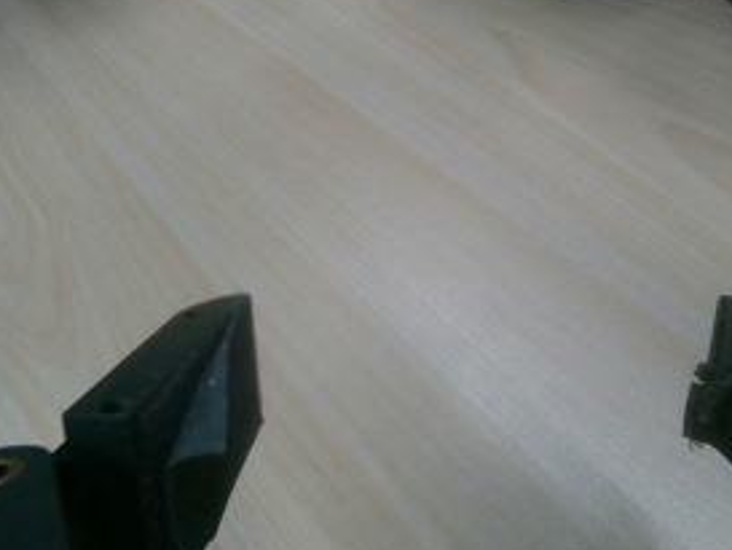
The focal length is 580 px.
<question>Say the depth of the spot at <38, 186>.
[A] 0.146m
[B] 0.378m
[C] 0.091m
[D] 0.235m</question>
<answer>[D]</answer>
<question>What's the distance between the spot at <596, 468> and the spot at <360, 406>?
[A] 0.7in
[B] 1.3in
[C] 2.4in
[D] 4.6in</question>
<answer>[C]</answer>
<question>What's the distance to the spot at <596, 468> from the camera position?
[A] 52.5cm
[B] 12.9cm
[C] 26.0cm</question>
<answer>[B]</answer>
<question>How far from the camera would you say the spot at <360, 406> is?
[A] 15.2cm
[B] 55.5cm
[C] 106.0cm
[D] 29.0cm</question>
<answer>[A]</answer>
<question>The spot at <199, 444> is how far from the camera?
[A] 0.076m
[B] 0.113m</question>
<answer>[A]</answer>
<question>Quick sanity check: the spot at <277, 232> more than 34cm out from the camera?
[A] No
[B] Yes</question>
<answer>[A]</answer>
